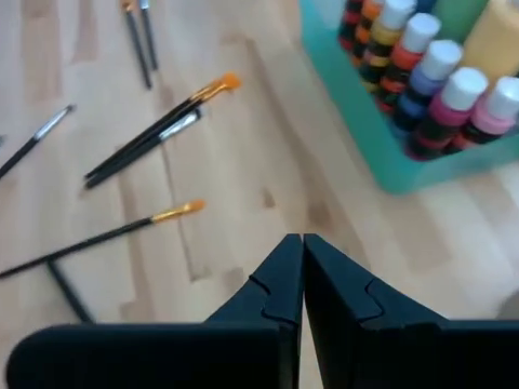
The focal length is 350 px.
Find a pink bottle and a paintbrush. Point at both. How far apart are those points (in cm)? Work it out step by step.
Pink bottle: at (500, 107), depth: about 26.0 cm
Paintbrush: at (195, 205), depth: about 31.2 cm
Offset across the image: about 25.1 cm
Depth offset = 31.2 - 26.0 = 5.2 cm
Total distance = sqrt(offset across the image^2 + depth offset^2) = sqrt(25.1^2 + 5.2^2) = 25.6 cm
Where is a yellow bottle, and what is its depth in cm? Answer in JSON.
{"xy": [517, 25], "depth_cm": 24.2}
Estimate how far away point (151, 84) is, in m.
0.38
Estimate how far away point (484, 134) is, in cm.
28.8
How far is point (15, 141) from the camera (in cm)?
33.9
